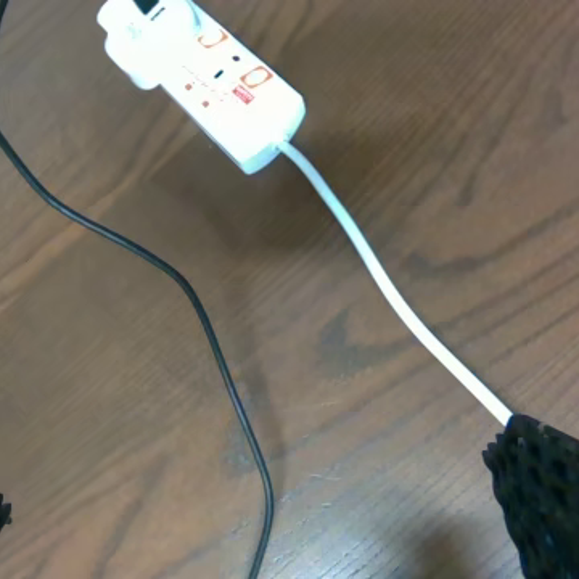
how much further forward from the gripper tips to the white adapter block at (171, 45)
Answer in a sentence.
The axial distance from the jaws to the white adapter block is 13.7 inches.

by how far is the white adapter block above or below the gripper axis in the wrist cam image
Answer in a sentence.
In the tool frame, the up-or-down offset from the tool line to the white adapter block is 2.9 inches up.

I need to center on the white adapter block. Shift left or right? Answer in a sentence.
Measured against the claw, the white adapter block lies left.

